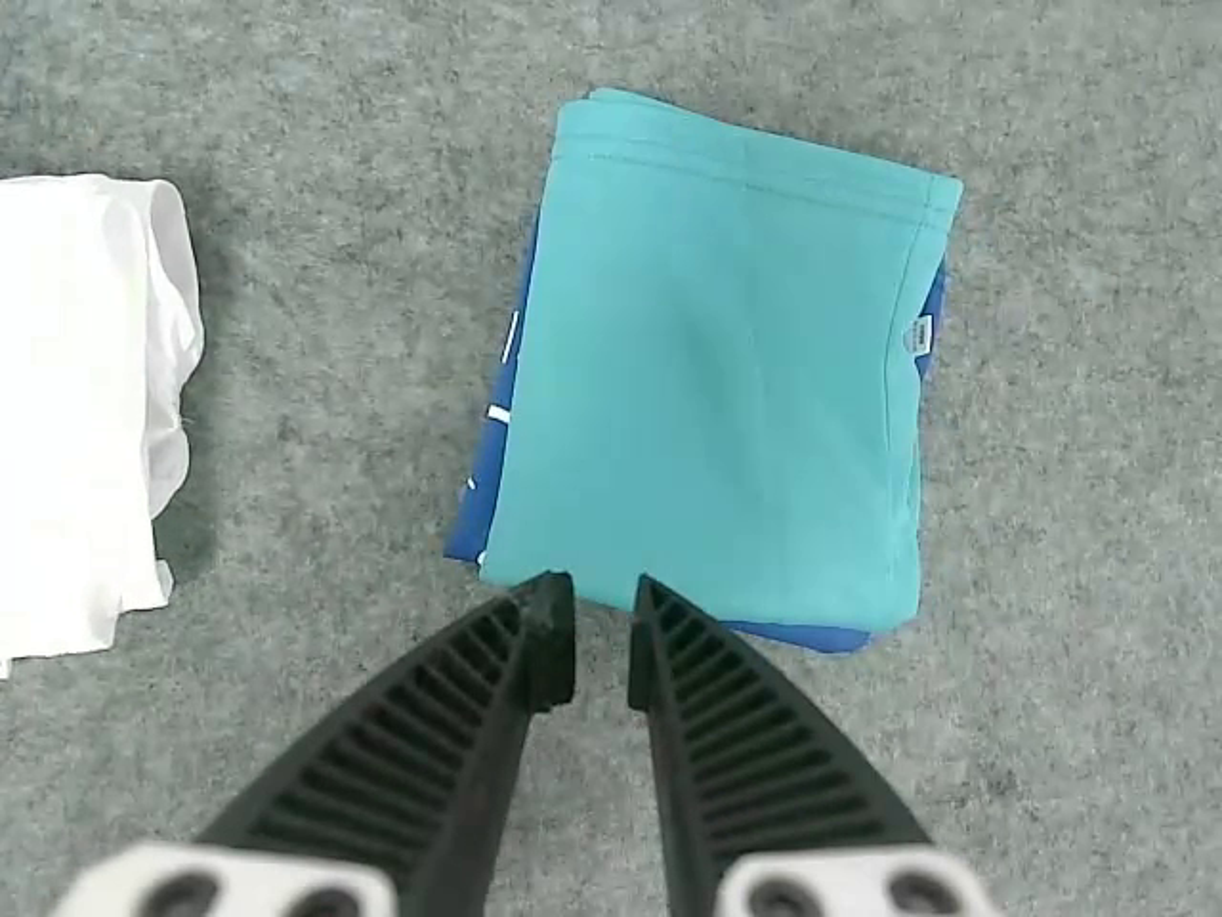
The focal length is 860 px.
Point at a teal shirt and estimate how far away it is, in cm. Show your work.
Position in the image: (736, 365)
Opposite edges: (509, 325), (919, 432)
Size in pixels = √((919 - 509)² + (432 - 325)²) = 424 px
True size ≈ 14.4 cm
Distance = focal length · true size / size in pixels = 860 · 14.4 / 424 = 29.2 cm
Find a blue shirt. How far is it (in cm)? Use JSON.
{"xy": [487, 493], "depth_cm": 29.0}
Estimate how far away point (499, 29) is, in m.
0.323
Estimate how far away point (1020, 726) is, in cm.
34.9
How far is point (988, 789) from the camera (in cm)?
34.4
